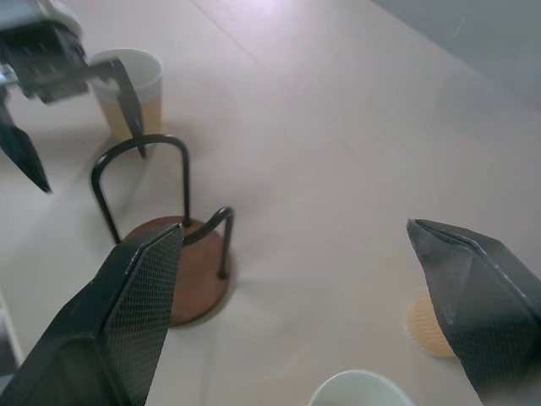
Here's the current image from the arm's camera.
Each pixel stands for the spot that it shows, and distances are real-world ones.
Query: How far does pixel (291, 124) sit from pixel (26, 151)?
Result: Roughly 30 centimetres in a straight line.
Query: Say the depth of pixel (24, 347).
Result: I'd estimate 26 centimetres.
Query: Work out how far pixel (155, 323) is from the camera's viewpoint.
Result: Roughly 8 centimetres from the viewpoint.
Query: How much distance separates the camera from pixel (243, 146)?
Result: It's 40 centimetres away.
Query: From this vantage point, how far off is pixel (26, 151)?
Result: The depth is 23 centimetres.
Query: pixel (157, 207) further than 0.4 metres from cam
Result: Nope
